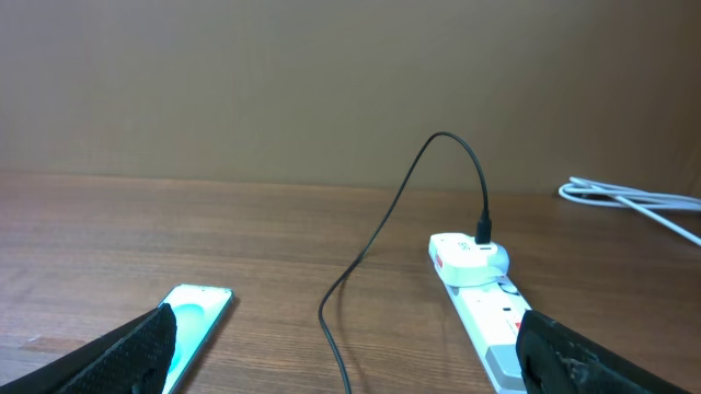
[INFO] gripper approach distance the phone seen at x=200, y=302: 20.7 centimetres.
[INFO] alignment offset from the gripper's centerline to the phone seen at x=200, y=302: Left by 14.9 centimetres / down by 17.5 centimetres.
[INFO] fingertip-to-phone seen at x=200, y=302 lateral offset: Left by 14.9 centimetres.
